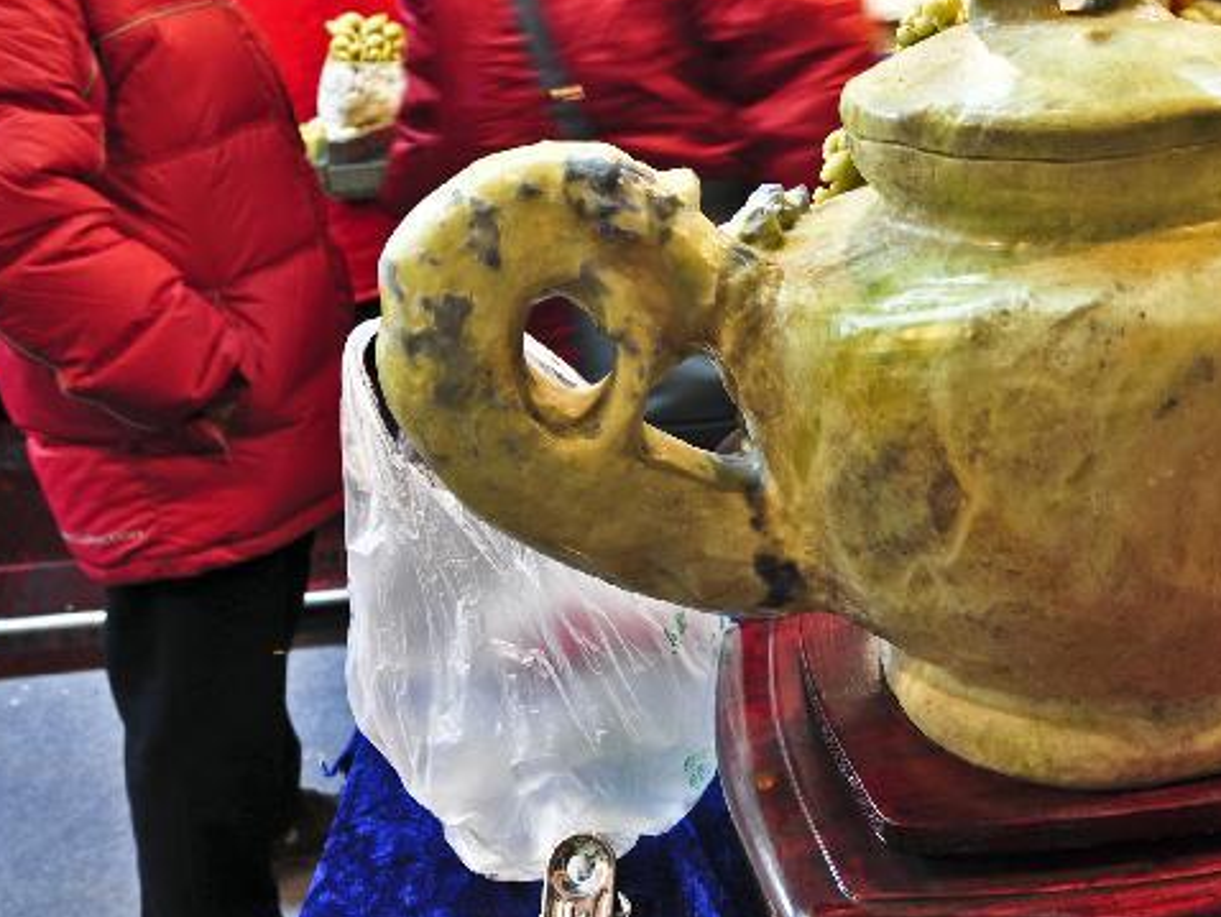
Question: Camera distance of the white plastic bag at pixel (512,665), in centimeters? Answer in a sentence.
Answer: The z-distance from the camera to the white plastic bag at pixel (512,665) is 97.5 centimeters.

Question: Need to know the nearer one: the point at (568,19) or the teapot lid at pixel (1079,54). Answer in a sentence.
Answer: Of the teapot lid at pixel (1079,54) and the point at (568,19), the one nearer the lens is the teapot lid at pixel (1079,54).

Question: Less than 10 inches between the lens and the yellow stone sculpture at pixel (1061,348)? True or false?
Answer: false

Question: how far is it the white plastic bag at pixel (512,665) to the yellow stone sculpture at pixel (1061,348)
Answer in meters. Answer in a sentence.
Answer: The direct distance between the white plastic bag at pixel (512,665) and the yellow stone sculpture at pixel (1061,348) works out to 0.414 meters.

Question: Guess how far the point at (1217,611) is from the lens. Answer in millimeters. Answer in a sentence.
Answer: Along the camera's viewing axis, the point at (1217,611) is 730 millimeters out.

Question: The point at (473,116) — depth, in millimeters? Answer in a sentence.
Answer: The distance between the lens and the point at (473,116) is 1134 millimeters.

